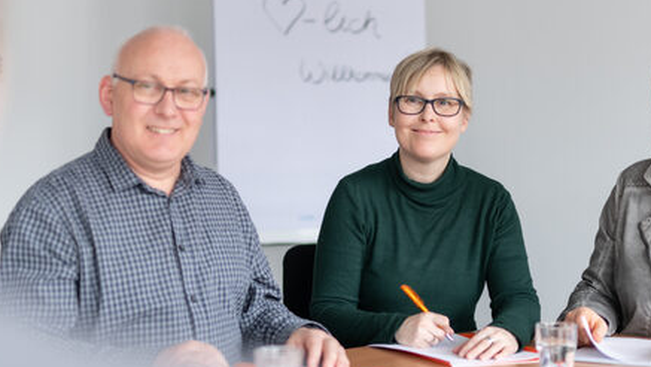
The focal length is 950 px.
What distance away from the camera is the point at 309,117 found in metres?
3.80

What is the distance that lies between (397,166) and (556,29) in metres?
1.91

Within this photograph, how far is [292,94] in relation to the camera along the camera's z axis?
12.5ft

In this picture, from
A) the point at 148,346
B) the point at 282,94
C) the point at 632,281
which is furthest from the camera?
the point at 282,94

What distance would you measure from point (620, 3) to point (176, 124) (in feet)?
8.74

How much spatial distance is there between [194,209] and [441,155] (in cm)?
77

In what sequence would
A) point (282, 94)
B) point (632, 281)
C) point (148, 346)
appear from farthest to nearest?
point (282, 94), point (632, 281), point (148, 346)

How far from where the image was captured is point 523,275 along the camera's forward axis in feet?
7.88

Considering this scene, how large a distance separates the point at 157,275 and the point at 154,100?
0.39 metres

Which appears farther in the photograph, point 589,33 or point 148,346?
point 589,33

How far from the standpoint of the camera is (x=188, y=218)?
80.7 inches

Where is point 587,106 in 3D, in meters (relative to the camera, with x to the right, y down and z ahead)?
(1.16, -0.34, 4.14)

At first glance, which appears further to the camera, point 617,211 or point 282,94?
point 282,94

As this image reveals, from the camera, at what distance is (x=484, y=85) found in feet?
14.0

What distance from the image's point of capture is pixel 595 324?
201cm

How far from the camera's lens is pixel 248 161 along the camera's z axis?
3761 millimetres

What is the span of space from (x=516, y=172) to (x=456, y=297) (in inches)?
73.8

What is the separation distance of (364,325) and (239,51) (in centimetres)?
190

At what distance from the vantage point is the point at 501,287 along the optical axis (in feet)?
7.91

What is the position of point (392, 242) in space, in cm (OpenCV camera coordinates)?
(18, 16, 250)

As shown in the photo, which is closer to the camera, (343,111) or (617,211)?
(617,211)

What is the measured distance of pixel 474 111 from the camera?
423 centimetres

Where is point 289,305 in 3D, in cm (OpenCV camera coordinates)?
(-10, 35, 276)
